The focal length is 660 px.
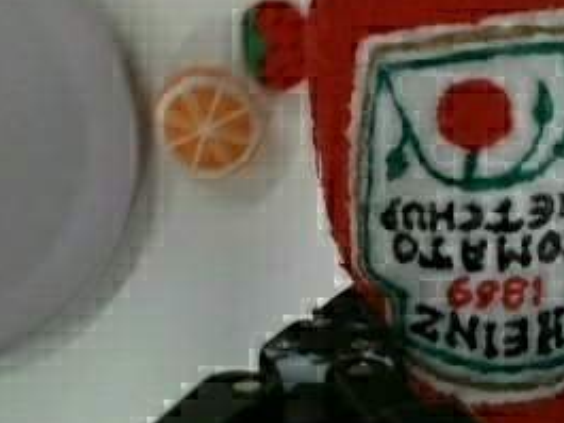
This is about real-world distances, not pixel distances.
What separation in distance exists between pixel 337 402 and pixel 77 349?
0.254m

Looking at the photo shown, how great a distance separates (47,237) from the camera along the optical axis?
0.323m

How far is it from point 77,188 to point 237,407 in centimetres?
23.9

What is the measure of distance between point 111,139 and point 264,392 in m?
0.235

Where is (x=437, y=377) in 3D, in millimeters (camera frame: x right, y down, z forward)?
(43, 46, 182)

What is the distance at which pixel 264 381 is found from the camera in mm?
108

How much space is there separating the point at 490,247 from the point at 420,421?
0.326 feet

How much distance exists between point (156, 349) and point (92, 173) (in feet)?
0.293

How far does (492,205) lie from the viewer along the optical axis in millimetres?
175

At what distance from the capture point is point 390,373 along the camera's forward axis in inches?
4.30

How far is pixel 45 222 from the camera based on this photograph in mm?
322

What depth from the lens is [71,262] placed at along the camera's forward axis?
0.324m

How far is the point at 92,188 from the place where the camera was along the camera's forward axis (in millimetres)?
319

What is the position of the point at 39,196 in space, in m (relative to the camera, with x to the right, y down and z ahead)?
(-0.112, -0.007, 0.321)

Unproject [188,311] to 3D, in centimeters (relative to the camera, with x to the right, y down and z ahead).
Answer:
(-4.5, 4.8, 32.5)

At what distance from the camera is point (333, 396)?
106mm

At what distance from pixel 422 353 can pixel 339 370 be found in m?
0.079

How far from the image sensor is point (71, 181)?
12.57 inches
